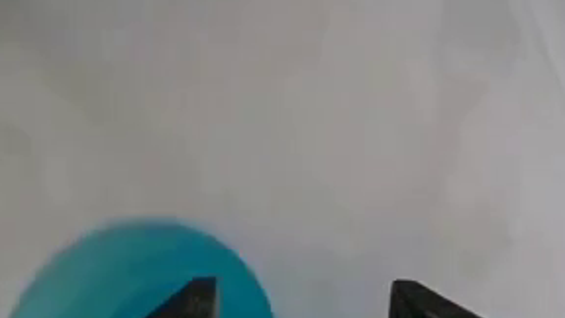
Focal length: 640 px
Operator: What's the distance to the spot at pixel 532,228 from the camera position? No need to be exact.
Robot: ~28 cm.
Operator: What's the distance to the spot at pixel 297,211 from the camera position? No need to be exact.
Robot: ~31 cm.
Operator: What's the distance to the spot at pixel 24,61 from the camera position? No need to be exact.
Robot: ~40 cm.
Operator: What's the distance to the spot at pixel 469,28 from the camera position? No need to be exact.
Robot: ~33 cm.
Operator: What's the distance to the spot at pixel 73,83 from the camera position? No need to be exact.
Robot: ~38 cm.
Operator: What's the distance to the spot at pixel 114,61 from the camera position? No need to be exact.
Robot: ~38 cm.
